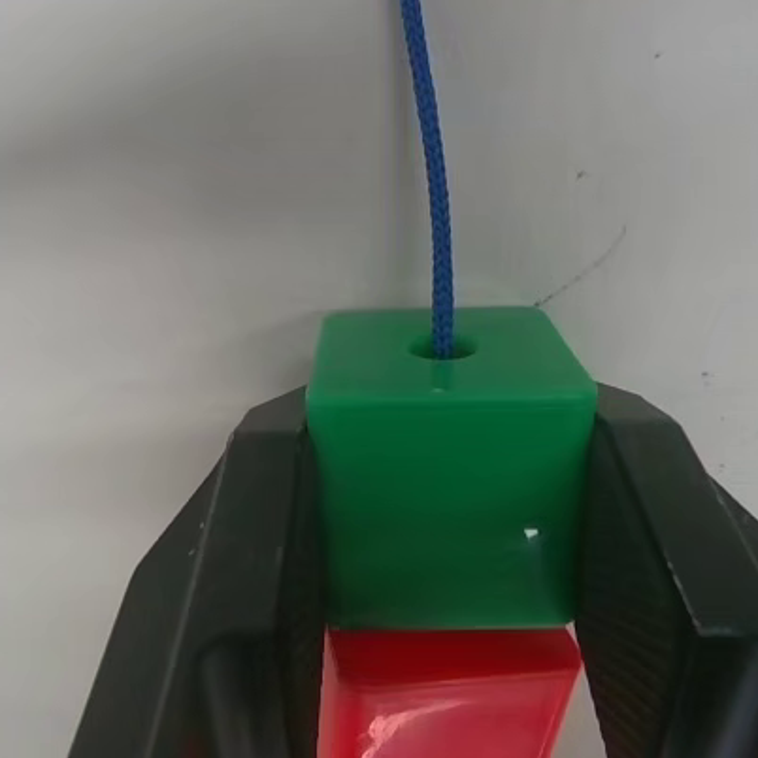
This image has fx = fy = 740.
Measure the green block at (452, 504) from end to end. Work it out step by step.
Physical size ≈ 3.0 cm
Endpoints: (450, 361), (455, 627)
Size in pixels = sqrt((455 - 450)^2 + (627 - 361)^2) = 266 px
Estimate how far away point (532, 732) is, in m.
0.091
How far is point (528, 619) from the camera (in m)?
0.082
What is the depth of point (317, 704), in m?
0.072
